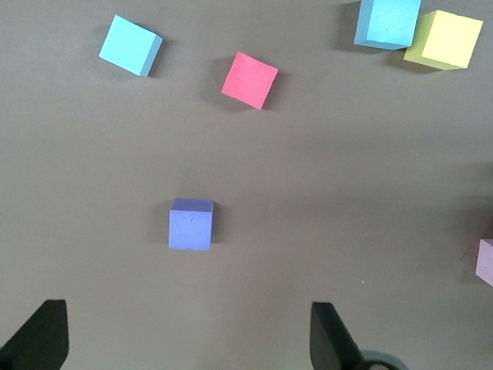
Which side of the frame should the arm head for if it wants to avoid the yellow block located at column 445, row 39: left or right? left
Because of the yellow block located at column 445, row 39, which side of the frame is the safe lane, right or left? left
